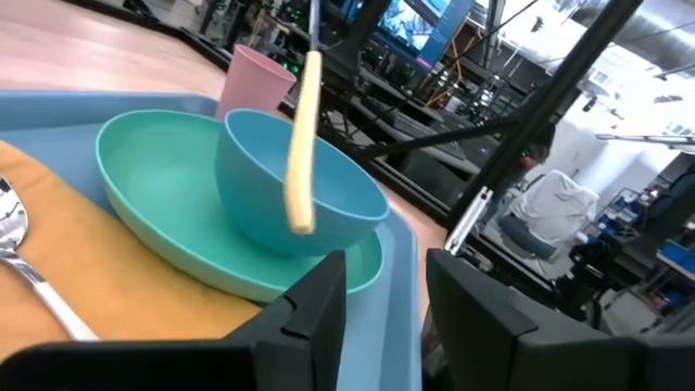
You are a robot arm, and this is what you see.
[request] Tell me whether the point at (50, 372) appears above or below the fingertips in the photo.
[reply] below
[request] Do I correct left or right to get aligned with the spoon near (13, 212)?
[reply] left
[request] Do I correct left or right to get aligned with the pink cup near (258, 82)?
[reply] left
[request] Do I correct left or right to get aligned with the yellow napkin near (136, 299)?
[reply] left
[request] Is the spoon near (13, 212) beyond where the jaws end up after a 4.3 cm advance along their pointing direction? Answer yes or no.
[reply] yes
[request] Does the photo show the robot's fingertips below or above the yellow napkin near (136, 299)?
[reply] above
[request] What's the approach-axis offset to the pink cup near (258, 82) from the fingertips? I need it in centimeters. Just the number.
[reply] 32.0
